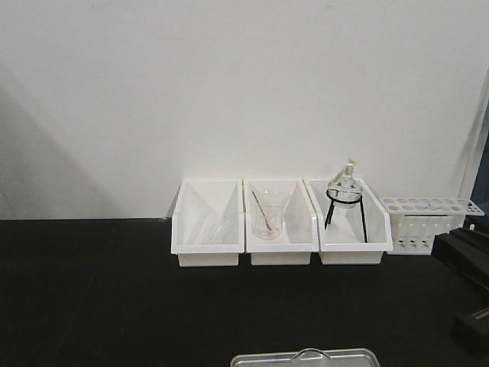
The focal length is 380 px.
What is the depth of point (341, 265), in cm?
83.4
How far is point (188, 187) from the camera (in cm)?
96.6
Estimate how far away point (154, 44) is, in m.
0.841
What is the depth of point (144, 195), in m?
0.991
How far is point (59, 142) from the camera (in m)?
0.930
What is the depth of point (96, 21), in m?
0.819
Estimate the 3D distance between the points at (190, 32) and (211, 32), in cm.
4.6
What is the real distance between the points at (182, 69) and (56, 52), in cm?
28.1
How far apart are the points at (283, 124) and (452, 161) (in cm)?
45.3
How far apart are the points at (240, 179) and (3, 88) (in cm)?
59.0
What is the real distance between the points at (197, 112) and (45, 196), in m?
0.461
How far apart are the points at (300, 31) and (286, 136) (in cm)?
24.2
